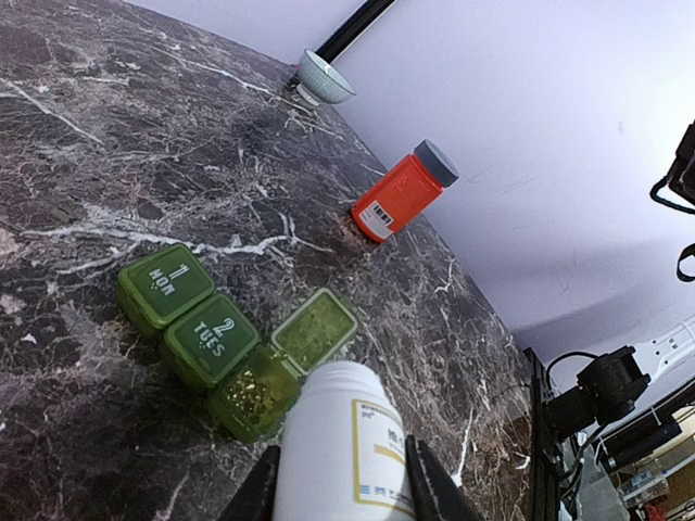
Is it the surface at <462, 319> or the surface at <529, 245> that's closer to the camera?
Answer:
surface at <462, 319>
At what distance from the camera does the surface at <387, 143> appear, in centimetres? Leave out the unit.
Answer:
70.8
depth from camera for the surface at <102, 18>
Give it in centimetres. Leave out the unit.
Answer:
26.2
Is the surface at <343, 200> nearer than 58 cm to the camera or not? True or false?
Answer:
True
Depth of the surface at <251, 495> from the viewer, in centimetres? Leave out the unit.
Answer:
6.8
